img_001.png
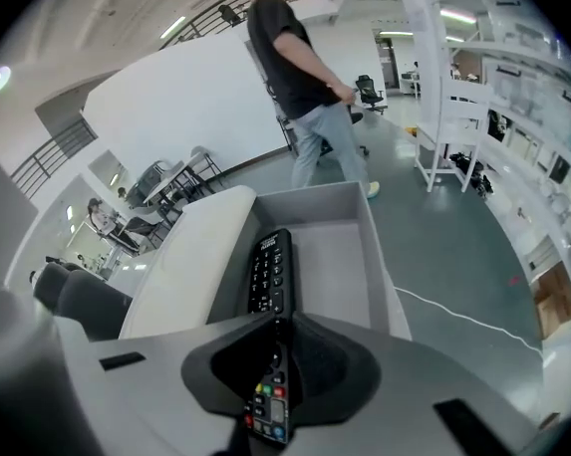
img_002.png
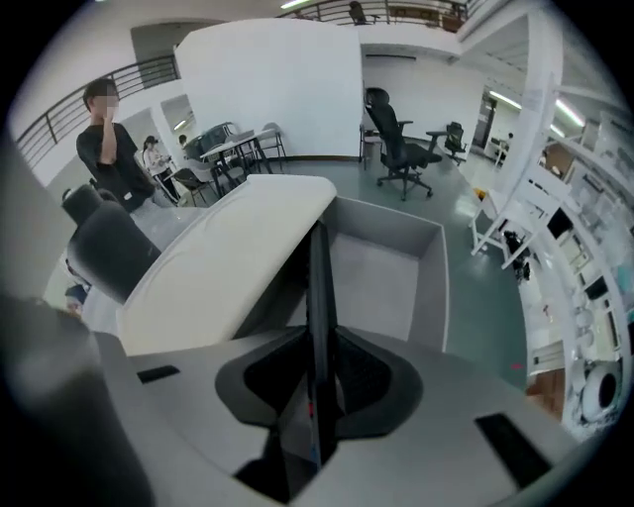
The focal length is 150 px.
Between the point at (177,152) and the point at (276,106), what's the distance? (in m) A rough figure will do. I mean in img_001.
Roughly 2.1 meters.
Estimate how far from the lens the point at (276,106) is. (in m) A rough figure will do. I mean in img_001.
About 1.9 meters.
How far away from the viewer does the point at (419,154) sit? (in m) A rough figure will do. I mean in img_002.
1.2 meters from the camera.
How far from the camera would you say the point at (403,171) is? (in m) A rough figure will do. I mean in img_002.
Somewhere near 1.5 meters.
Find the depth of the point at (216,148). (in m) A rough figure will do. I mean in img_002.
Maybe 1.4 meters.
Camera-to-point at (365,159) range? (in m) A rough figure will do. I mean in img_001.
That's 1.5 meters.
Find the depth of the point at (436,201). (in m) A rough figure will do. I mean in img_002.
Roughly 1.4 meters.
